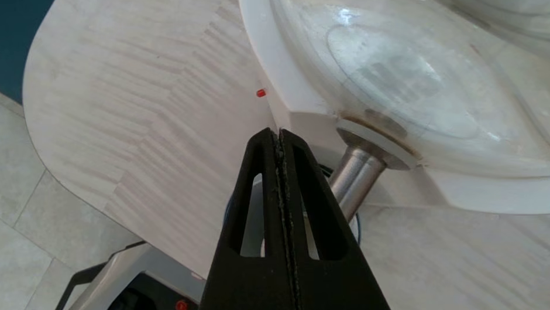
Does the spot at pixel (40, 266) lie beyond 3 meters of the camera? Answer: no
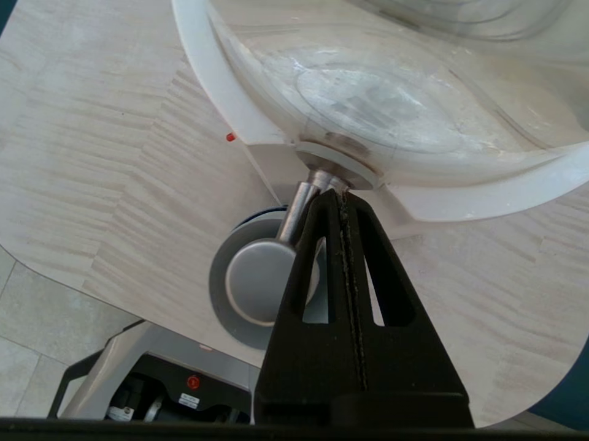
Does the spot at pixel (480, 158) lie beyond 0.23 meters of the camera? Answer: no
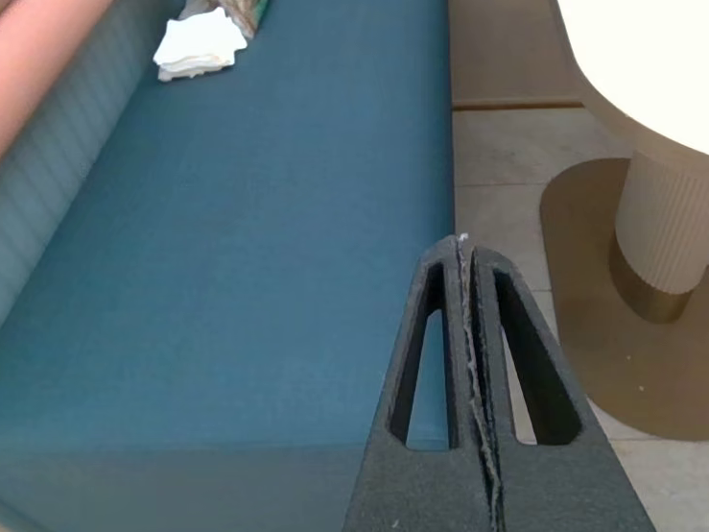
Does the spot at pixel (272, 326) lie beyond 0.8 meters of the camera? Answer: no
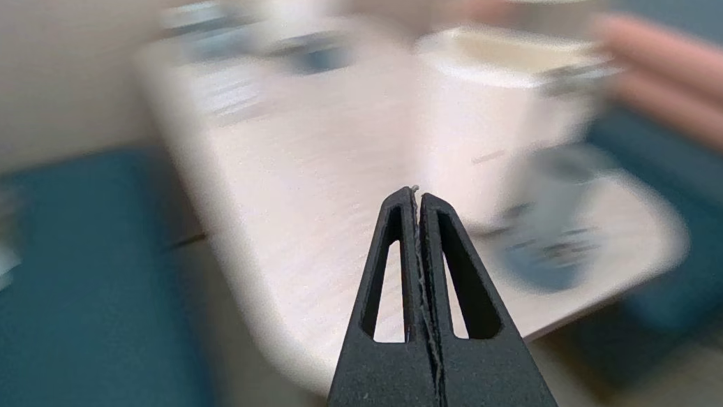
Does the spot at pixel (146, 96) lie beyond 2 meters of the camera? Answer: no
